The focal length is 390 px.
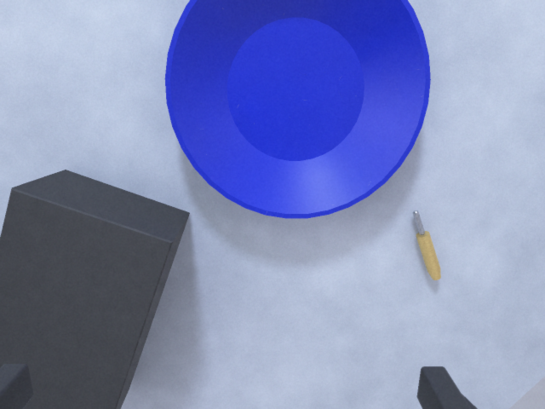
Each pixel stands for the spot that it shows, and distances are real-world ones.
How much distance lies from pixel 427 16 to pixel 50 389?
0.316 m

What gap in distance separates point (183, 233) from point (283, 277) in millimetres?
78

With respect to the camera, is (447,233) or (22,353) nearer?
(22,353)

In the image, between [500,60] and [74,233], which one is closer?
[74,233]

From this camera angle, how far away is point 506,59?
0.246 meters

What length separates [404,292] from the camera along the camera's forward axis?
28.4 centimetres

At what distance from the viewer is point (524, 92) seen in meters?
0.252

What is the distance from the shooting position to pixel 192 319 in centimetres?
28.1

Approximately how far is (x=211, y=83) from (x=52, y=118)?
103 mm

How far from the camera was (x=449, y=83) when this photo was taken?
0.814 feet

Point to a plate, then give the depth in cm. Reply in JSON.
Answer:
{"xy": [297, 99], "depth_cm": 24.2}

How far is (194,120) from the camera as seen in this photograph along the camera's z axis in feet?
0.755

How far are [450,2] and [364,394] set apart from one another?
28.4cm

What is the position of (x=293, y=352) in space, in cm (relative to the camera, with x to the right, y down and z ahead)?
(1.6, 11.2, 29.2)

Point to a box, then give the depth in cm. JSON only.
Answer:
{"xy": [82, 285], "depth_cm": 20.8}

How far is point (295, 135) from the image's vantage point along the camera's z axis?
0.813ft

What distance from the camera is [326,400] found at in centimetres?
30.4

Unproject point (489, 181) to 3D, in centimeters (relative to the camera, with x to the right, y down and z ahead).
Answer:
(15.0, -1.6, 26.6)

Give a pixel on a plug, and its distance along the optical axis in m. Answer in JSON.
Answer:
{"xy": [427, 249], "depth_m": 0.266}
